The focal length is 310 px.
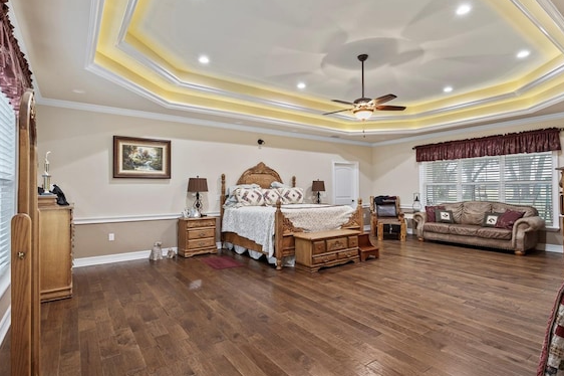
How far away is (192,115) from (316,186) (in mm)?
3159

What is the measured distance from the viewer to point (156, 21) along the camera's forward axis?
11.0ft

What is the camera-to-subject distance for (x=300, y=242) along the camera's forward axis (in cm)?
442

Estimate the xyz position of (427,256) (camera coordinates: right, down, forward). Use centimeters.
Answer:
(243, 115, 508)

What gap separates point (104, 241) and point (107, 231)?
16 cm

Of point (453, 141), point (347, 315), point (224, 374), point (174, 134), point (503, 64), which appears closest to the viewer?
point (224, 374)

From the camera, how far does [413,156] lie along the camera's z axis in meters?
7.67

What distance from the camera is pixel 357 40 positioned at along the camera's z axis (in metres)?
3.72

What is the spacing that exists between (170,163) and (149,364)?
3902 millimetres

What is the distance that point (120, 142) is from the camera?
5.02 meters

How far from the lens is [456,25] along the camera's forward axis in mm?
3386

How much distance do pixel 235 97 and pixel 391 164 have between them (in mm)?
4691

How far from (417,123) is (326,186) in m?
2.56

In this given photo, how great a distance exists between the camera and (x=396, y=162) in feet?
26.3

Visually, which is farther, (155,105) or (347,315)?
(155,105)

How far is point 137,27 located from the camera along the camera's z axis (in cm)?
349

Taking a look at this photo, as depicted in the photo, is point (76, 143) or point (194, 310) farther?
point (76, 143)

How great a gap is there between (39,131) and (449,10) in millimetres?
5432

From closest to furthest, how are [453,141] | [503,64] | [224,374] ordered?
1. [224,374]
2. [503,64]
3. [453,141]

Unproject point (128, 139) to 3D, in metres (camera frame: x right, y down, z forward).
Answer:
(-2.49, -0.79, 5.09)

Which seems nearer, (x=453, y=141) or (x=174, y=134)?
(x=174, y=134)

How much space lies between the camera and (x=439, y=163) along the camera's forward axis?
721cm

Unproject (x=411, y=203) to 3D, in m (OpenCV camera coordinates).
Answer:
(3.29, 0.39, 7.71)
